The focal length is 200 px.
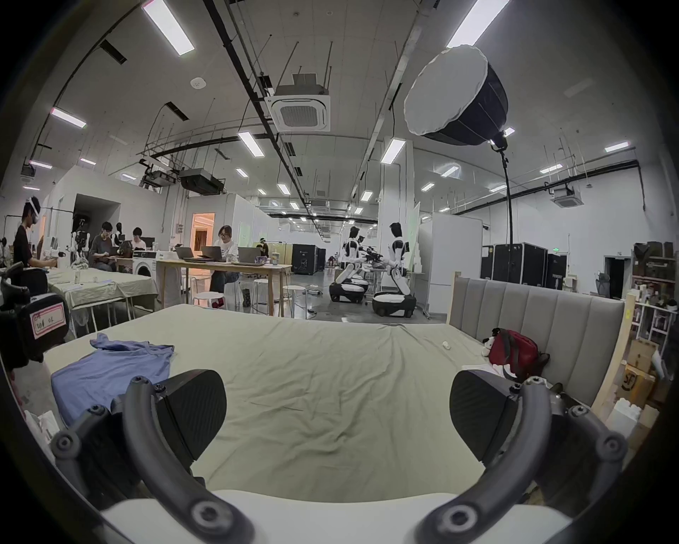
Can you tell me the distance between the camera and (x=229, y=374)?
550mm

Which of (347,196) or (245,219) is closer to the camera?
(245,219)

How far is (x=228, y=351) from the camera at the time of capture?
69.9cm

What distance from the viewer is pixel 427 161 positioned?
20.875 feet

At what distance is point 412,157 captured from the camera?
5.806 meters

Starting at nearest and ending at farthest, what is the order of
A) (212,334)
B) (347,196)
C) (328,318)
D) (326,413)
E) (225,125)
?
1. (326,413)
2. (212,334)
3. (328,318)
4. (225,125)
5. (347,196)

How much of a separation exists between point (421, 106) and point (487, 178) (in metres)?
8.151

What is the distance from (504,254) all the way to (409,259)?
2.223 meters

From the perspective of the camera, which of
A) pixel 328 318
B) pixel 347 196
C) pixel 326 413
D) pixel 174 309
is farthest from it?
pixel 347 196

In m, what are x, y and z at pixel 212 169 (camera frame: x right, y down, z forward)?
(-5.015, -4.078, 6.277)

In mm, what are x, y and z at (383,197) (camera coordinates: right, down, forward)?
(1409, -2398, 6056)

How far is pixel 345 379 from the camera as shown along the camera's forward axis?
24.39 inches

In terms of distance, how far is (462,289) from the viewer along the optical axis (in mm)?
1155

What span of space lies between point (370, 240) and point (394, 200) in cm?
258.3

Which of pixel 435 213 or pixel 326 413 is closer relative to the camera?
pixel 326 413

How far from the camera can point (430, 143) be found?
548.1 cm

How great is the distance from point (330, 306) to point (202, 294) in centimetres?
237.9

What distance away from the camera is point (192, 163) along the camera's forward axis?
5.720 metres

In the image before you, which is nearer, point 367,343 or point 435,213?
point 367,343

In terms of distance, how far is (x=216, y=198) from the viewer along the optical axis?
21.082 feet

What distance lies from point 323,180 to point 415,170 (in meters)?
4.147

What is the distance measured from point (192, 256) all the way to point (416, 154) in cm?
739.2

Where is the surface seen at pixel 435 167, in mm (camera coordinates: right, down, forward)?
(3718, -4026, 6531)
